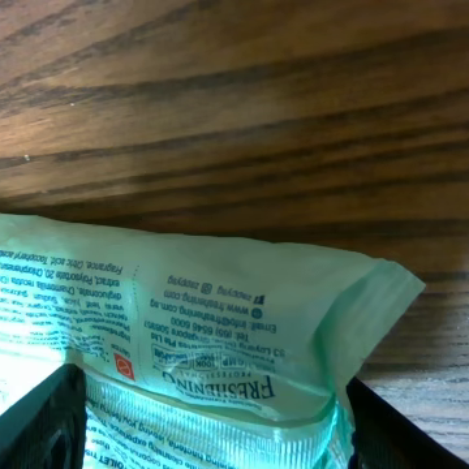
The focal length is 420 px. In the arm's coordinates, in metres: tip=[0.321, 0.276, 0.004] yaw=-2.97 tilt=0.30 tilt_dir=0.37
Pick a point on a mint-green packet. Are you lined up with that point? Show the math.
Mint-green packet: at (127, 313)
Where the gripper would land: (213, 387)
Gap right in the image ≈ -0.015 m
Gap up in the image ≈ 0.024 m
Image right, in the arm's axes = (cos(yaw), sin(yaw)) = (cos(-2.97), sin(-2.97)) = (-0.985, -0.171)
Image up, in the arm's axes = (-sin(yaw), cos(yaw)) = (0.171, -0.985)
Move = gap right × image right + gap up × image up = -0.015 × (-0.985, -0.171) + 0.024 × (0.171, -0.985) = (0.019, -0.021) m
Goal = tip + move = (0.321, 0.276) + (0.019, -0.021) = (0.340, 0.255) m
Length of the move = √(0.019² + (-0.021)²) = 0.028 m
Lined up (within 0.02 m)? 0.028 ≥ 0.02, so no
